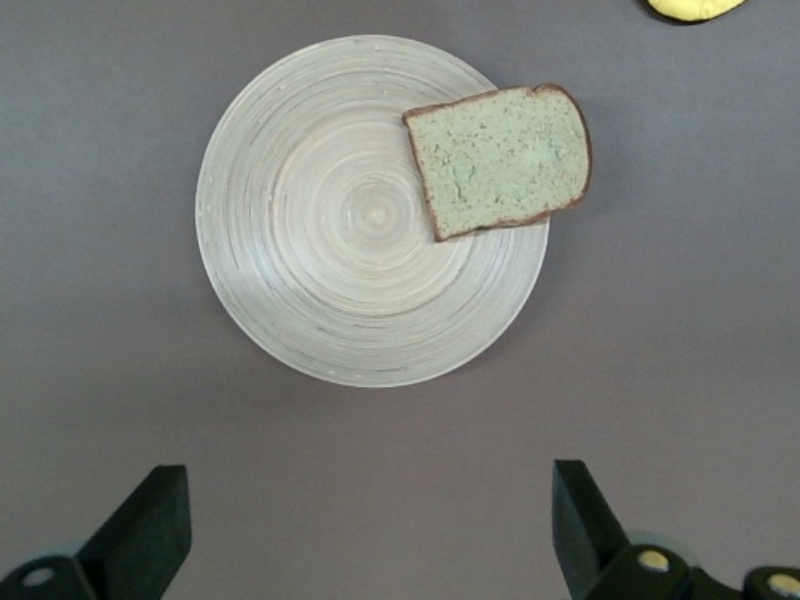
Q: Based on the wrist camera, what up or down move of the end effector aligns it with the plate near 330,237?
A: Up by 32 millimeters
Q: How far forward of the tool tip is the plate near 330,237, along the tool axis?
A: 396 millimeters
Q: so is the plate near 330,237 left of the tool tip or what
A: Yes
